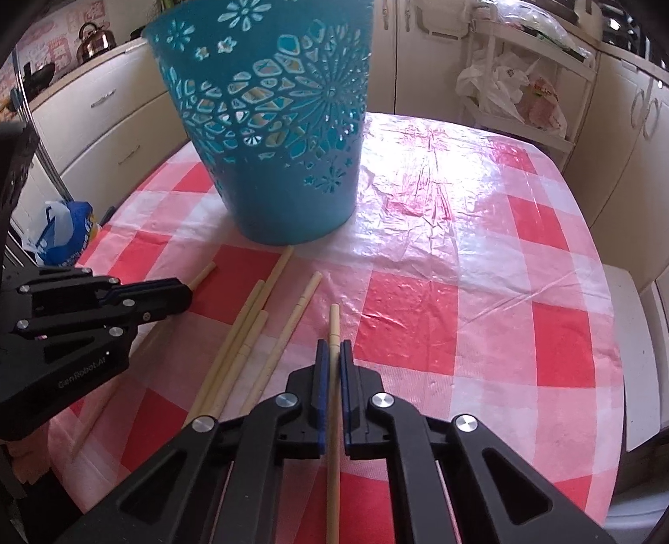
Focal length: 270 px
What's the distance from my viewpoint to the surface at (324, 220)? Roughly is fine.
approximately 17 centimeters
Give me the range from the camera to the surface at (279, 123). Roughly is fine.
approximately 10 centimeters
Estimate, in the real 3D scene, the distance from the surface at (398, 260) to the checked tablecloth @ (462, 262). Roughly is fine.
approximately 4 centimeters
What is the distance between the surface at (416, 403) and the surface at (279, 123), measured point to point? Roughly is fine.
approximately 14 centimeters
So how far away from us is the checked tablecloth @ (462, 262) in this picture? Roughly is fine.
approximately 16 centimeters
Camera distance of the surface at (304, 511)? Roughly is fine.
approximately 8 centimeters
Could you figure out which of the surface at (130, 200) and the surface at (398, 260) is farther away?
the surface at (130, 200)
